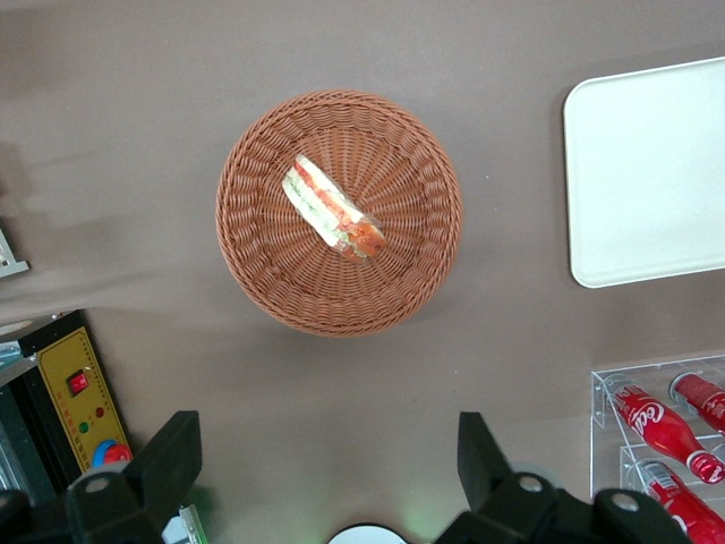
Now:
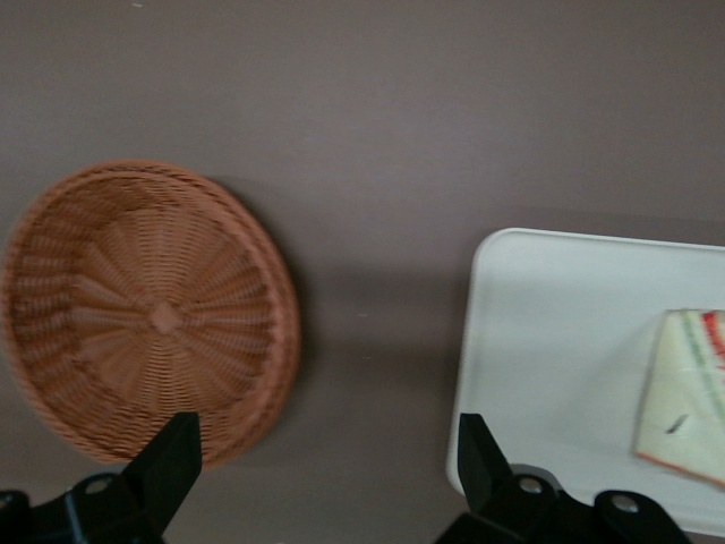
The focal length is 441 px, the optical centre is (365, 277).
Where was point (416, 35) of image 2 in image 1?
out of view
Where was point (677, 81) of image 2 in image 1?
out of view
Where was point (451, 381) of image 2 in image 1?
[560, 208]
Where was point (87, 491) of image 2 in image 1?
on the gripper
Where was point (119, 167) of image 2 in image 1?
[302, 100]
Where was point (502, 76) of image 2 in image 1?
out of view
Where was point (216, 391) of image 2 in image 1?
[392, 264]
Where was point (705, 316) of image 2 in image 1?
out of view
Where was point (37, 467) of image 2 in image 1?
[253, 373]
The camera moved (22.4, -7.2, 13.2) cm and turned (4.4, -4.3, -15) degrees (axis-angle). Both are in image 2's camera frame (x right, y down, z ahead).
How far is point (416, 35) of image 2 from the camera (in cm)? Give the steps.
Same point in image 1: out of view, so can't triangulate
Estimated depth ≈ 38.1 cm
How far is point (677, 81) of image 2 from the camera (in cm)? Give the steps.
Same point in image 1: out of view, so can't triangulate
Estimated depth ≈ 36.1 cm
